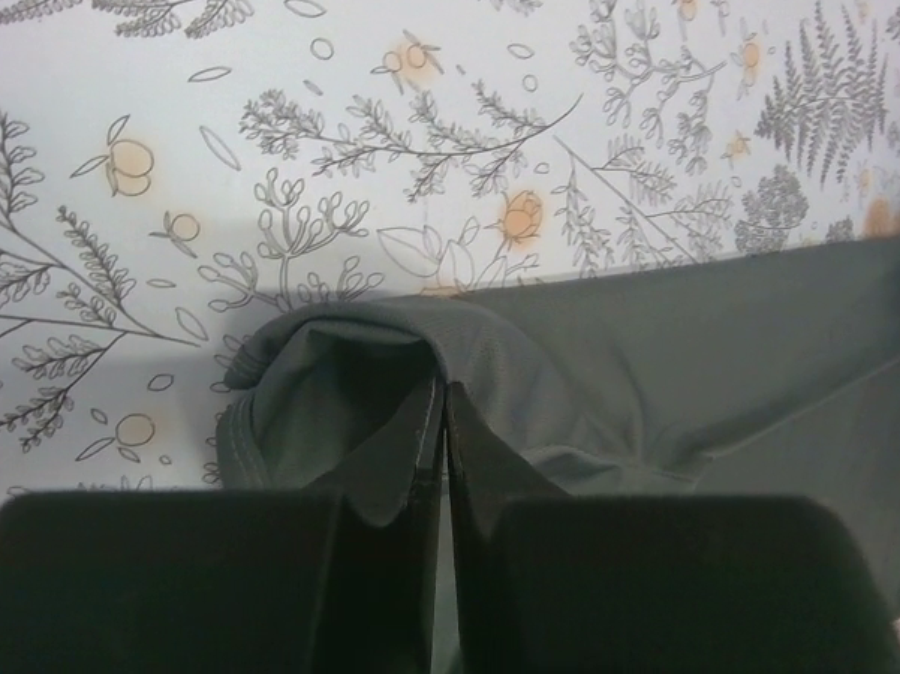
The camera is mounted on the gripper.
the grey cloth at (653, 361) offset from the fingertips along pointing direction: 8 cm.
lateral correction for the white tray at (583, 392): Not in view.
